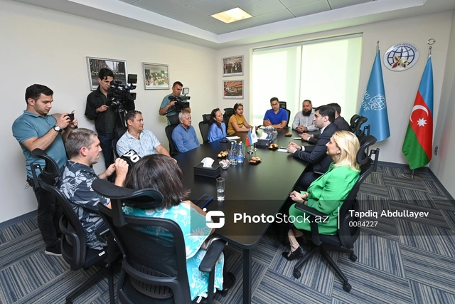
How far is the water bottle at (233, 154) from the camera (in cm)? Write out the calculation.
Endpoints: (233, 141), (233, 165)
Actual size ≈ 24.8 cm
Size in pixels = 165 − 141 = 24 px
Focal length ≈ 230 px
Distance from the camera = focal length × actual size / size in pixels = 230 × 24.8 / 24 = 237.7 cm
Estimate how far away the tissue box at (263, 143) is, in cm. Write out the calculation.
Endpoints: (254, 143), (270, 144)
Actual size ≈ 21.1 cm
Size in pixels = √((270 − 254)² + (144 − 143)²) = 16 px
Distance from the camera = focal length × actual size / size in pixels = 230 × 21.1 / 16 = 303.3 cm
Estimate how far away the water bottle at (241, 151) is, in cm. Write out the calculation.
Endpoints: (240, 141), (241, 163)
Actual size ≈ 23.1 cm
Size in pixels = √((241 − 240)² + (163 − 141)²) = 22 px
Distance from the camera = focal length × actual size / size in pixels = 230 × 23.1 / 22 = 241.5 cm
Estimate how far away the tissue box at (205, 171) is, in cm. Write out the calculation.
Endpoints: (193, 167), (221, 172)
Actual size ≈ 24.3 cm
Size in pixels = √((221 − 193)² + (172 − 167)²) = 28 px
Distance from the camera = focal length × actual size / size in pixels = 230 × 24.3 / 28 = 199.6 cm
